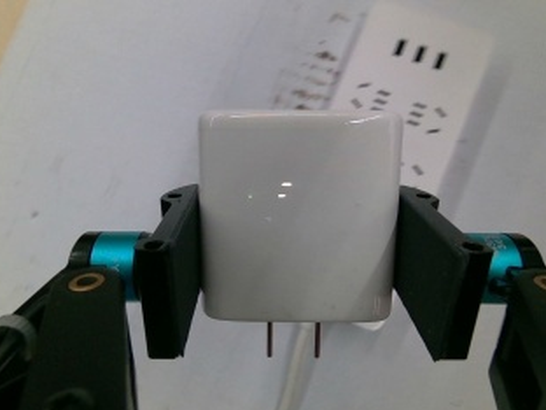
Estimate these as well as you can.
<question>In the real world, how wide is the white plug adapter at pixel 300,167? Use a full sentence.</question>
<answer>To grasp the white plug adapter at pixel 300,167, the gripper must open about 4.8 centimeters.</answer>
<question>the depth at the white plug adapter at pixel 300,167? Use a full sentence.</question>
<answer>The z-distance from the camera to the white plug adapter at pixel 300,167 is 9.0 centimeters.</answer>
